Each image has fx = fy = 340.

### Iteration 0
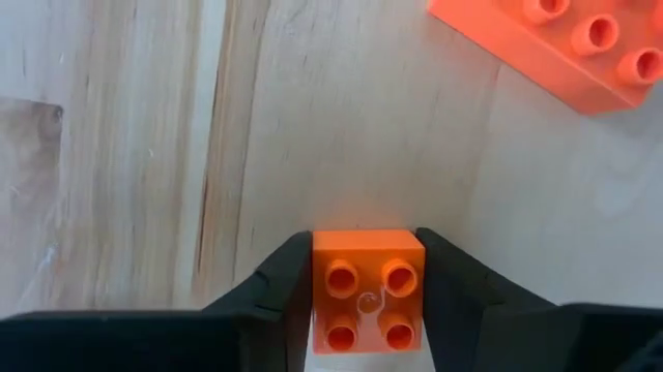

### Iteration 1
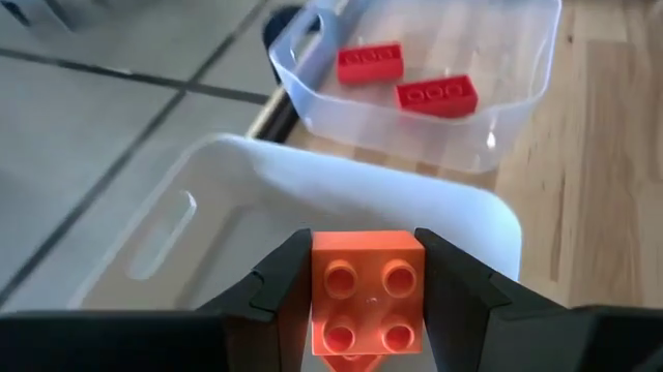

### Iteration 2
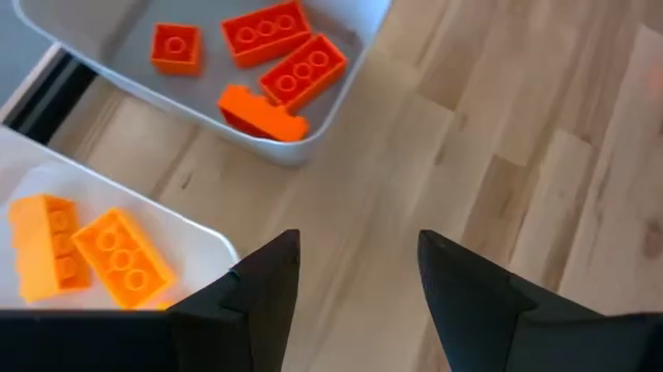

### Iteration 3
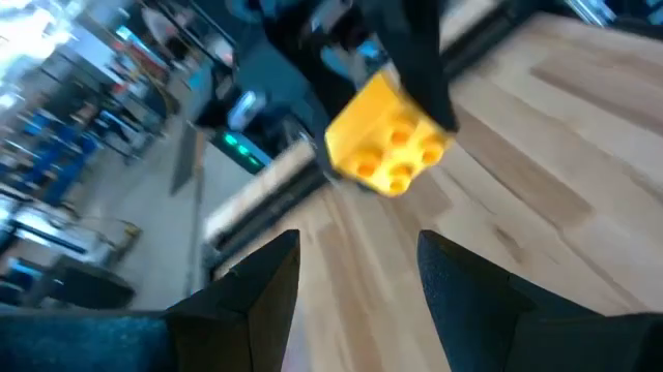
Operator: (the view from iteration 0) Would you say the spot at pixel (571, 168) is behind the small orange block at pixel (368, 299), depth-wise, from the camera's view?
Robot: yes
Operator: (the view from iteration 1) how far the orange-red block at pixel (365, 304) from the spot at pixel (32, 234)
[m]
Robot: 1.987 m
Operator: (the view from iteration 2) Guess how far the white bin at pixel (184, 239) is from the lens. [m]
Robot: 0.244 m
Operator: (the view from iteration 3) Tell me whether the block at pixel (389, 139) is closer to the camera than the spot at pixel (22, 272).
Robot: yes
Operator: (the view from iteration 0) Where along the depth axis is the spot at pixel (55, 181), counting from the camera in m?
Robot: 0.106 m
